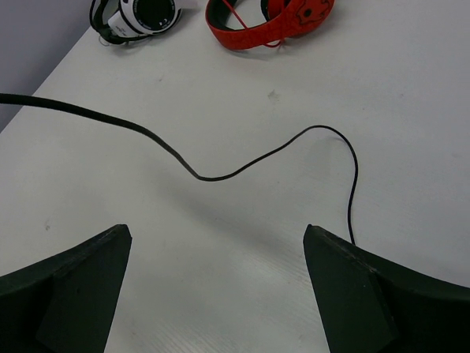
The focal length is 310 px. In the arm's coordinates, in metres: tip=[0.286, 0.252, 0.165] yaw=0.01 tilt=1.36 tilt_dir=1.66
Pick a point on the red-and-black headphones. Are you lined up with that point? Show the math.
Red-and-black headphones: at (290, 17)
Spot straight below the gripper: (280, 291)
Gap right in the picture ≈ 0.052 m
Gap up in the picture ≈ 0.302 m
Picture right, in the arm's axes = (cos(yaw), sin(yaw)) = (cos(0.01), sin(0.01)) = (1.000, 0.010)
Picture up, in the arm's axes = (-sin(yaw), cos(yaw)) = (-0.010, 1.000)
Move = gap right * picture right + gap up * picture up = 0.052 * (1.000, 0.010) + 0.302 * (-0.010, 1.000) = (0.049, 0.303) m
Target = tip + move = (0.286, 0.252) + (0.049, 0.303) = (0.335, 0.555) m
Length of the move = sqrt(0.049^2 + 0.303^2) = 0.307 m
Lined up (within 0.02 m)? 0.307 >= 0.02, so no
